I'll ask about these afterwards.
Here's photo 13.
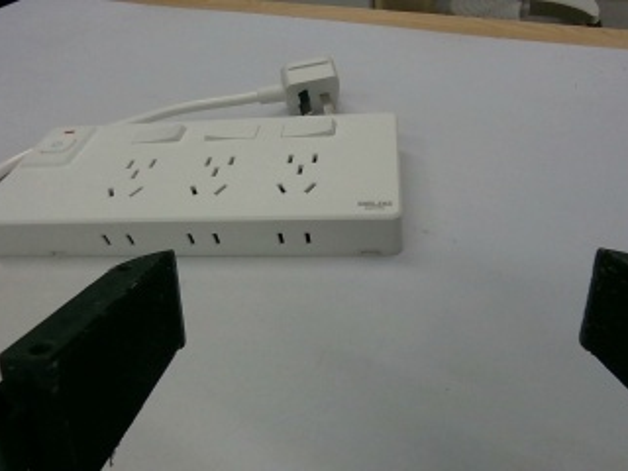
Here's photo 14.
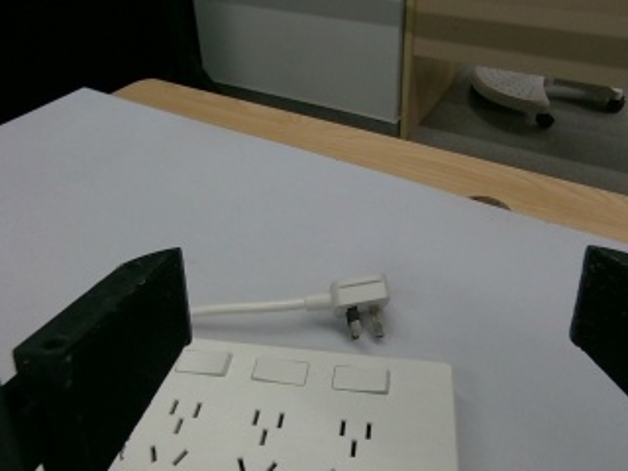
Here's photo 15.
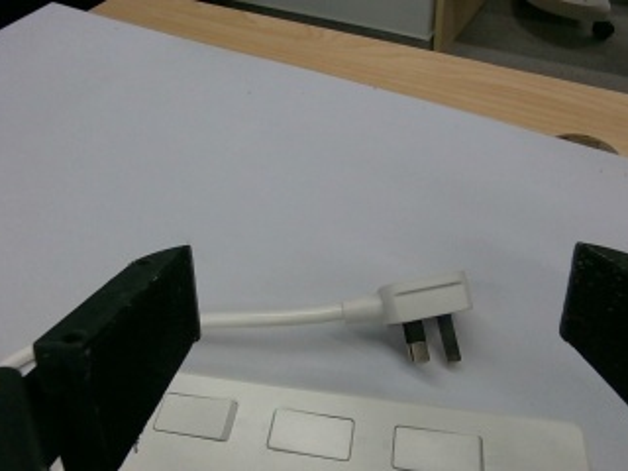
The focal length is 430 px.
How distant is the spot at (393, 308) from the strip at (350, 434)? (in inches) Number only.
1.9
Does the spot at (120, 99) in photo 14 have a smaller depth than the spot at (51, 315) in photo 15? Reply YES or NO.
NO
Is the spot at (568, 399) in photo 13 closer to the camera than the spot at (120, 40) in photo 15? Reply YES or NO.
YES
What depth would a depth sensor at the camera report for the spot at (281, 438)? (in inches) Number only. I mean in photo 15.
5.9
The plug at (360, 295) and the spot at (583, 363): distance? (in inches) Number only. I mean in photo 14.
5.6
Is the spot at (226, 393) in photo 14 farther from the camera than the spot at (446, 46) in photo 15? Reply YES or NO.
NO
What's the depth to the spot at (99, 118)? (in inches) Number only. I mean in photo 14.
20.8
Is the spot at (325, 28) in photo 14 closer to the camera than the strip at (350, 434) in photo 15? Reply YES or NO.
NO
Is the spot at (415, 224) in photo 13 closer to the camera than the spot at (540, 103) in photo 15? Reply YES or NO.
YES
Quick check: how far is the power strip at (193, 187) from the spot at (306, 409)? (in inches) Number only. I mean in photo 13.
4.7
